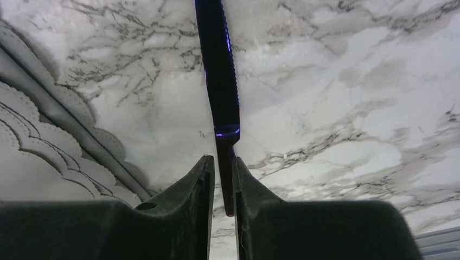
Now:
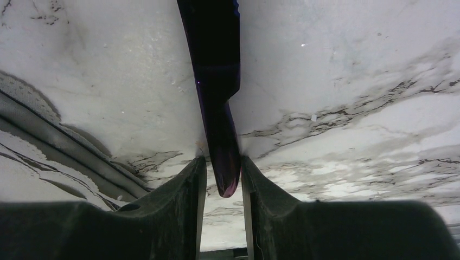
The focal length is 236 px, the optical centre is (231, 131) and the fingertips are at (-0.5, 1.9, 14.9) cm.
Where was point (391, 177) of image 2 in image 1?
[342, 197]
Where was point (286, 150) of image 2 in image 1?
[269, 178]
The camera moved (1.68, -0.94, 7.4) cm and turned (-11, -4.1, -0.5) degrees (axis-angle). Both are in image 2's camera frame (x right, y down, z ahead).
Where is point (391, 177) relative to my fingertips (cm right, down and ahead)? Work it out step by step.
Match in image 1: (342, 197)
Lens distortion: small
Without the rotation = (342, 197) rotated by (11, 4.1, 0.5) degrees = (359, 153)
Shift in x = 359 - 391 = -32 px
Pixels from centre = 359 - 231 = 128 px
Depth = (focal length * move right - pixels from centre * move ahead) / shift = (236 * 1.68 - 128 * 7.4) / (-32) = (396.48 - 947.2) / (-32) = -550.72 / (-32) = 17.2 cm
Right of the camera = (x - centre x) * depth / focal length = (391 - 231) * 17.2 / 236 = 11.7 cm
Down from the camera = (y - centre y) * depth / focal length = (177 - 131) * 17.2 / 236 = 3.4 cm
Offset = (right, down, depth) - fingertips = (11.7, 3.4, 17.2) - (-0.5, 1.9, 14.9) = (12.2, 1.5, 2.3) cm
Would the fingertips close on that exact spot? no
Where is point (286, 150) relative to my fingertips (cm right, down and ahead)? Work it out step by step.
Match in image 1: (269, 178)
Lens distortion: small
Without the rotation = (269, 178) rotated by (11, 4.1, 0.5) degrees = (285, 133)
Shift in y = 133 - 150 = -17 px
Pixels from centre = 133 - 131 = 2 px
Depth = (focal length * move down - pixels from centre * move ahead) / shift = (236 * (-0.94) - 2 * 7.4) / (-17) = (-221.84 - 14.8) / (-17) = -236.64 / (-17) = 13.9 cm
Right of the camera = (x - centre x) * depth / focal length = (286 - 231) * 13.9 / 236 = 3.2 cm
Down from the camera = (y - centre y) * depth / focal length = (150 - 131) * 13.9 / 236 = 1.1 cm
Offset = (right, down, depth) - fingertips = (3.2, 1.1, 13.9) - (-0.5, 1.9, 14.9) = (3.7, -0.8, -1.0) cm
Would the fingertips close on that exact spot? maybe
